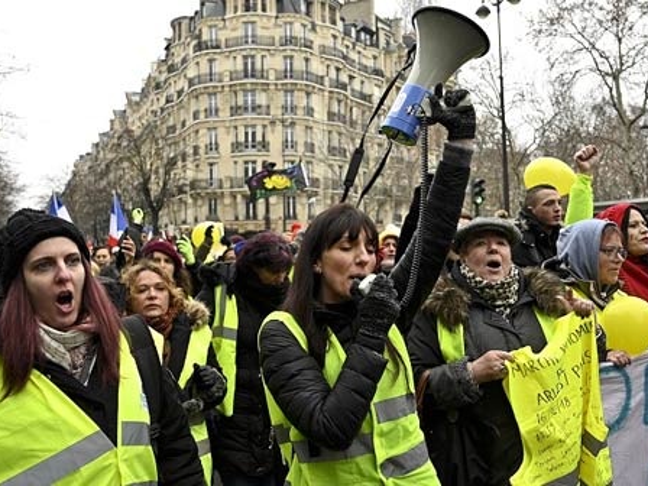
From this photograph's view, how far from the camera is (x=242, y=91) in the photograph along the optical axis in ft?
241

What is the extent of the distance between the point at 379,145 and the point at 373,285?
69.6 meters

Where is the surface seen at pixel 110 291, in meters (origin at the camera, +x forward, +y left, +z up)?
(2.92, 0.78, -0.18)

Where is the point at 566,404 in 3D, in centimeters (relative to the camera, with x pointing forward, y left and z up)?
(332, -102, -68)

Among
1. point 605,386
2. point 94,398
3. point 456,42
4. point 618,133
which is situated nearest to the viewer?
point 94,398

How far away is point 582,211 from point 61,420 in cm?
364

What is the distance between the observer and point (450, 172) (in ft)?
9.49

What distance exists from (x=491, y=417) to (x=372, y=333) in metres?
1.00

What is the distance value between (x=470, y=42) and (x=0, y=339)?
1773mm

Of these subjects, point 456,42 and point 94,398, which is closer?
point 94,398

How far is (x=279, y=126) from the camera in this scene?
7303 cm

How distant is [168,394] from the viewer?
252 cm

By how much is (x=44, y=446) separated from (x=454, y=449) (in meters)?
1.65

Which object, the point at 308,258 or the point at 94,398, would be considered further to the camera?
the point at 308,258

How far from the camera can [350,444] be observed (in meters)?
2.49

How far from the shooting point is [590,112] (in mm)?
43216

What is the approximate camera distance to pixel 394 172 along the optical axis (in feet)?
202

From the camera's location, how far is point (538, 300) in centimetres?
331

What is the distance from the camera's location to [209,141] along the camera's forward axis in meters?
74.4

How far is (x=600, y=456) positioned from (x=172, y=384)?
192 cm

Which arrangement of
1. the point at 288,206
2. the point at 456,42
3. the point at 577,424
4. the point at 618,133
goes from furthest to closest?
the point at 288,206 → the point at 618,133 → the point at 577,424 → the point at 456,42

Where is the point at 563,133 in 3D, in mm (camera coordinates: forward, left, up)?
(41413, -12543, 5723)
